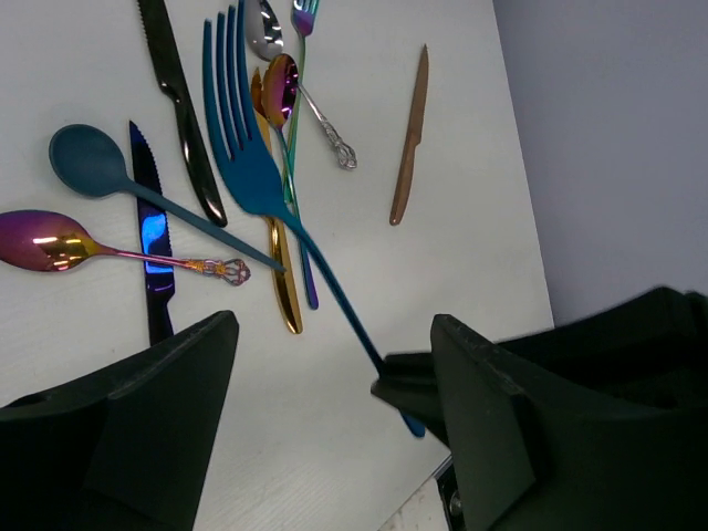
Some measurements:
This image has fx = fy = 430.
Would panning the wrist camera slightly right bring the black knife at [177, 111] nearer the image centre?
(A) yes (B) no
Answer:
B
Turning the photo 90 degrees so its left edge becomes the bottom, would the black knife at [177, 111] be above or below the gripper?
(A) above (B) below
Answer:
B
